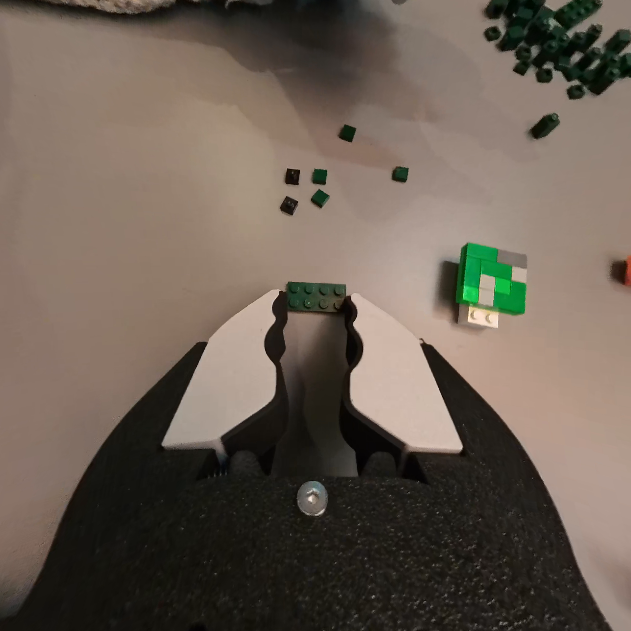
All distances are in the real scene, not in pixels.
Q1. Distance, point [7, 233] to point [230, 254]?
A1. They're about 12.3 cm apart.

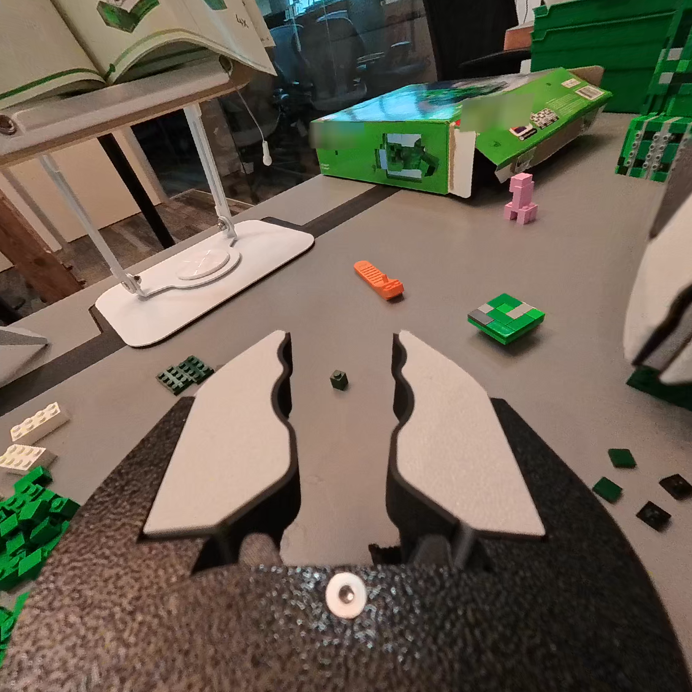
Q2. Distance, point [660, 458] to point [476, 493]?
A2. They're about 14.7 cm apart.

